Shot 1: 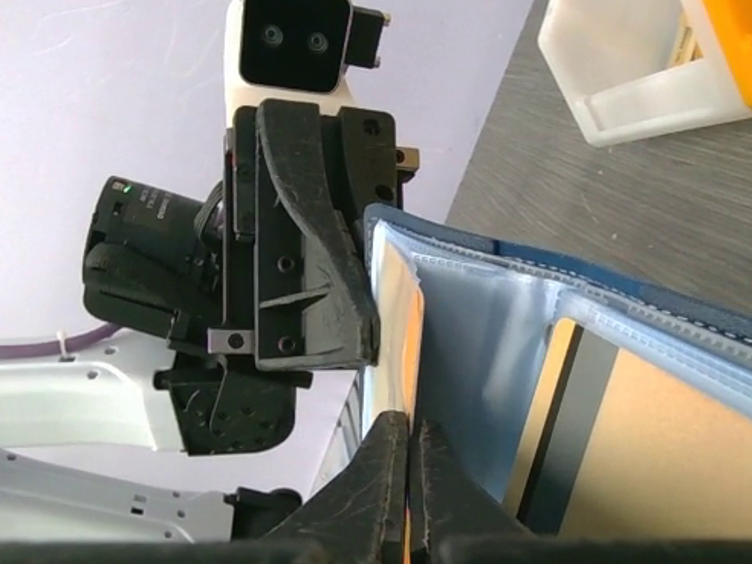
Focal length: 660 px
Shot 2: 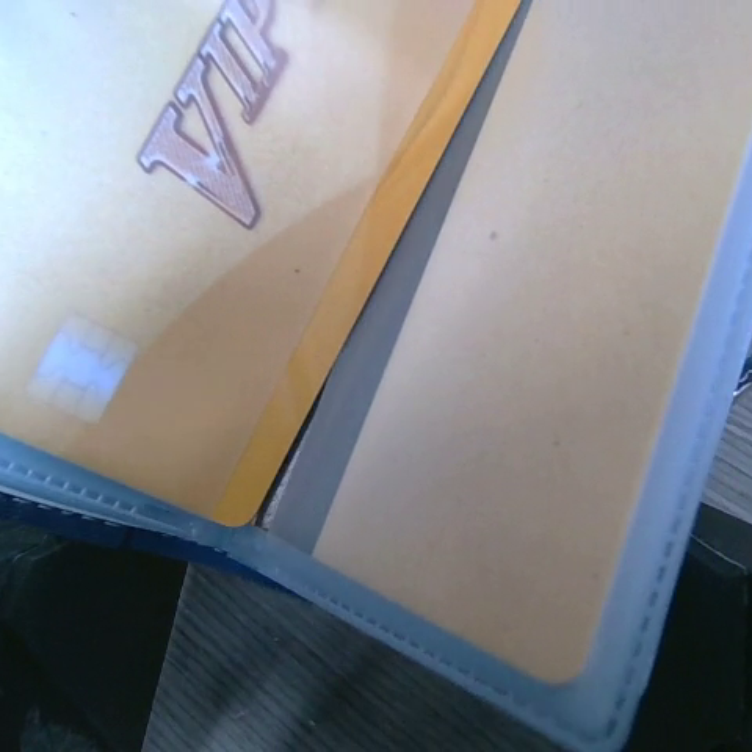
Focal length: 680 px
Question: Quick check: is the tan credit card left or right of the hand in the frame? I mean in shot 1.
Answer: right

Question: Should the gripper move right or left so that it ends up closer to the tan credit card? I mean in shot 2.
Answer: left

